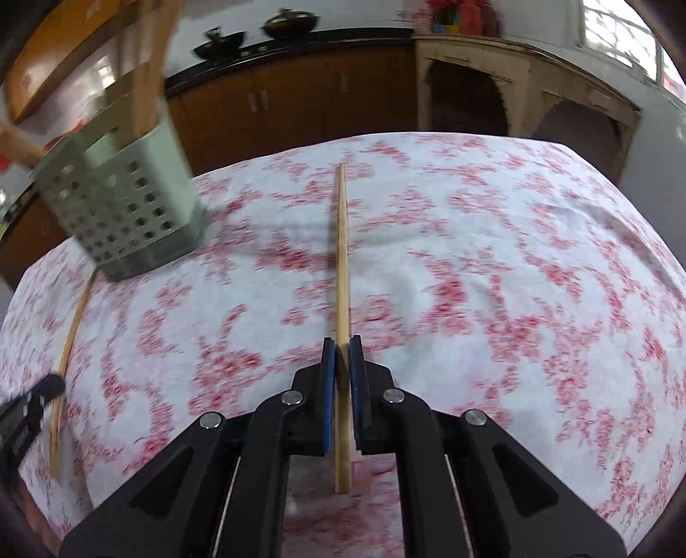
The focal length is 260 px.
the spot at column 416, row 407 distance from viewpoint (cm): 6.7
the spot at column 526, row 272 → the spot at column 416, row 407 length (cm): 14.0
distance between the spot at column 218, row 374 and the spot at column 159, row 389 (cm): 4.5
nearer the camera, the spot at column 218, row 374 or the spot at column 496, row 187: spot at column 218, row 374
